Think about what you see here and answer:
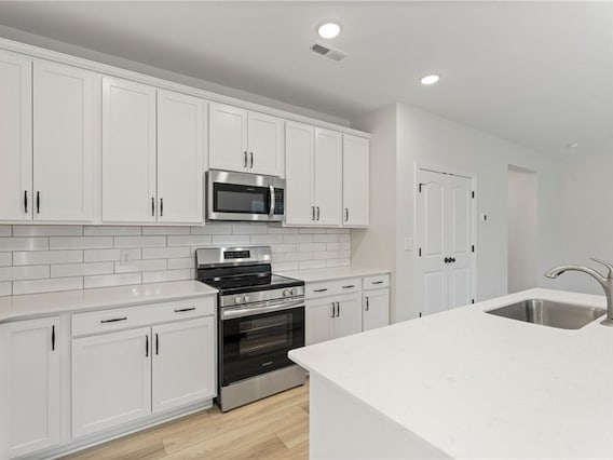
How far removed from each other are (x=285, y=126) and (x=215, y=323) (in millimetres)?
1884

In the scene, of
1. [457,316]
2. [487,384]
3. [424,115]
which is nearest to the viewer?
[487,384]

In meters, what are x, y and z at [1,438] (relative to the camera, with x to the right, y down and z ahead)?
(-1.61, 1.10, 1.59)

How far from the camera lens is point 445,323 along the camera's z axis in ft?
5.18

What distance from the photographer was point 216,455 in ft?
6.22

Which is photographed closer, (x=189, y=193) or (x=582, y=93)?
(x=189, y=193)

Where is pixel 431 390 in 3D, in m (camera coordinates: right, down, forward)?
(0.36, 0.46, 0.93)

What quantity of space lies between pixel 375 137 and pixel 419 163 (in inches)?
23.0

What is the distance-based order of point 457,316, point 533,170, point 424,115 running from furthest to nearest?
point 533,170, point 424,115, point 457,316

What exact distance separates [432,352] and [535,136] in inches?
196

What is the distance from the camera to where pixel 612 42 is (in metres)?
2.43

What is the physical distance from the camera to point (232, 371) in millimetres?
2361

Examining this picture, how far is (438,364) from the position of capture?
3.62 ft

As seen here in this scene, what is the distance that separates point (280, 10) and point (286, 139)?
119 centimetres

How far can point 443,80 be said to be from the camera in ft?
9.72

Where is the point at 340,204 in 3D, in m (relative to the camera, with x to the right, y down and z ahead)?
(0.36, -0.28, 3.48)

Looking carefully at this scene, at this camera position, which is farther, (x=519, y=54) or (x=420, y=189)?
(x=420, y=189)

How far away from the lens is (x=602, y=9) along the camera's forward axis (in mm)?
2030

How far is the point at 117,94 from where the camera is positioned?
7.12 feet

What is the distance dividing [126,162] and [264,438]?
6.98ft

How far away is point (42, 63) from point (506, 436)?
9.36 ft

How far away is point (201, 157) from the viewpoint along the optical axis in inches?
100

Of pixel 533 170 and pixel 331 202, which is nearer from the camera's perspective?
pixel 331 202
